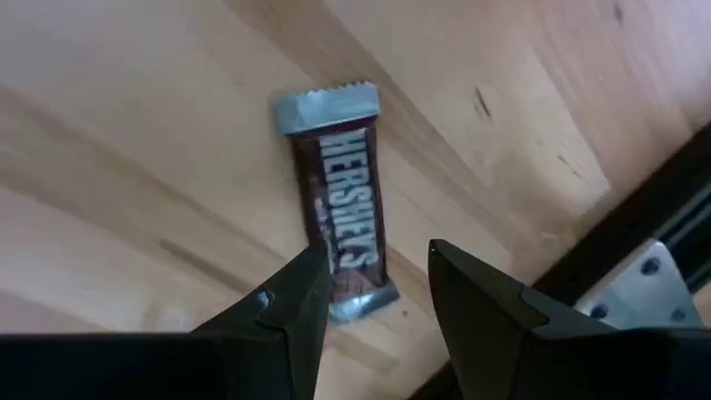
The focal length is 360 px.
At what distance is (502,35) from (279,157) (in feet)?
0.284

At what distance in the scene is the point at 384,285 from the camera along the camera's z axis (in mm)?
145

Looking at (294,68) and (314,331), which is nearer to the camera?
(314,331)

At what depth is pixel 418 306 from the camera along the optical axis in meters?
0.166

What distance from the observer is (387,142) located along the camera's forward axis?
0.128 meters

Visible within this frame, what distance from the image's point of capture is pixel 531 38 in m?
0.126

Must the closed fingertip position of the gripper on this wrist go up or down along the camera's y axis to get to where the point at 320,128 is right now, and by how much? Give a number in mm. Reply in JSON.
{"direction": "up", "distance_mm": 40}

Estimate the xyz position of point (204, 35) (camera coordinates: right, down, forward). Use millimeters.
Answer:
(-41, -45, 99)

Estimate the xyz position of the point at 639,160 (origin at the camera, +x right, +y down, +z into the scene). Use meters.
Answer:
(0.133, -0.017, 0.166)

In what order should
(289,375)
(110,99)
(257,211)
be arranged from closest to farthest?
1. (289,375)
2. (110,99)
3. (257,211)

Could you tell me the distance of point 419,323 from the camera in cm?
17.1

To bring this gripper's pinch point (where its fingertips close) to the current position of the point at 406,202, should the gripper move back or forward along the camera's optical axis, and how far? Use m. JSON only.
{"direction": "forward", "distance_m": 0.031}

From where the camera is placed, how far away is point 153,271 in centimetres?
12.4

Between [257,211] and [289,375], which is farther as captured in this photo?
[257,211]

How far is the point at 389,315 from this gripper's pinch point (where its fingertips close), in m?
0.065

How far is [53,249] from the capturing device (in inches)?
4.40

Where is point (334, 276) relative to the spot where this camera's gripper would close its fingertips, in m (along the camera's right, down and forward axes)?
(-0.018, 0.011, 0.026)

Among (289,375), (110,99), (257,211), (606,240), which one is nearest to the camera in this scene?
(289,375)

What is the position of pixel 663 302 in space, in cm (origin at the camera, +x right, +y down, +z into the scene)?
(15.4, 5.3, 17.8)

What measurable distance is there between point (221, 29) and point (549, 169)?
13.6cm

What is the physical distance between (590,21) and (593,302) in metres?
0.119

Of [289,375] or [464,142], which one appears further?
[464,142]

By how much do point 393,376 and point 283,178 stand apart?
0.122 metres

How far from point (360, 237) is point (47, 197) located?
97 mm

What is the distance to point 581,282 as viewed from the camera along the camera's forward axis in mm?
169

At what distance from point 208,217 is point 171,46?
53 mm

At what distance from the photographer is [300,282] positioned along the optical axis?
0.248 ft
